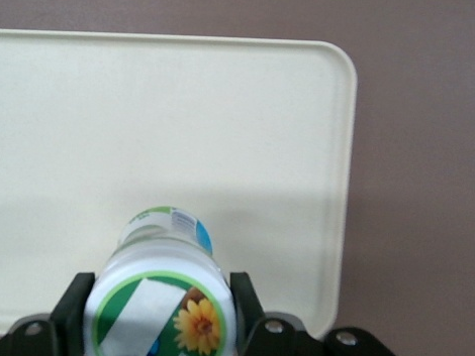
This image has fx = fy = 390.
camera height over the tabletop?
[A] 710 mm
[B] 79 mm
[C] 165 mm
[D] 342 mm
D
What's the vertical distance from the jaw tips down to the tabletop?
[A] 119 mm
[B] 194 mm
B
